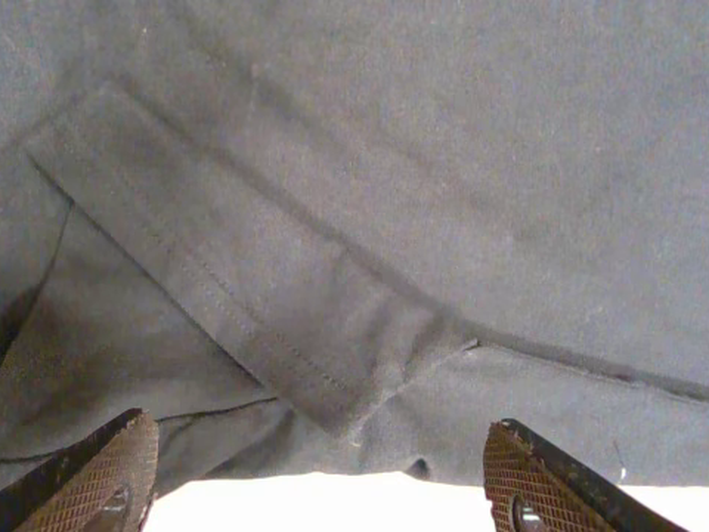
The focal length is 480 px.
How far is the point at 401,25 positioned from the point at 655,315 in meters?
0.207

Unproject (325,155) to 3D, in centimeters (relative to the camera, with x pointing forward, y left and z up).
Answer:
(20.4, 1.3, 4.7)

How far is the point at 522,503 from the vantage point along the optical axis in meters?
0.082

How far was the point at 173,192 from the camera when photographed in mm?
186

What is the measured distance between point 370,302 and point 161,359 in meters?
0.092

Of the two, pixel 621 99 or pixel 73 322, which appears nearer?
pixel 73 322

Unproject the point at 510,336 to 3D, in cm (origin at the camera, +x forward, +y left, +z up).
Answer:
(24.5, -7.7, -3.5)

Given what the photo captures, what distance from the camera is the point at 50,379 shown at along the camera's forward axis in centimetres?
17.7

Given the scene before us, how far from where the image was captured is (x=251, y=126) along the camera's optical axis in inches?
7.60

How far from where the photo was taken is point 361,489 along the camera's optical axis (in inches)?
8.93

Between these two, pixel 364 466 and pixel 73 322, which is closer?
pixel 73 322

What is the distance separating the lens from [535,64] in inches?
9.17

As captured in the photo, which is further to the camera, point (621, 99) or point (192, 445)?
point (621, 99)

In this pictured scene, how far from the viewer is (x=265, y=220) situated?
19.9 cm

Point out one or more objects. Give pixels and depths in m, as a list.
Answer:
- folded sleeve (220,281): 0.195 m

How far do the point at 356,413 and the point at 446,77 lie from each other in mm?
156

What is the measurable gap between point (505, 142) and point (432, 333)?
97mm

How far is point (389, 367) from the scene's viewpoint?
224 mm
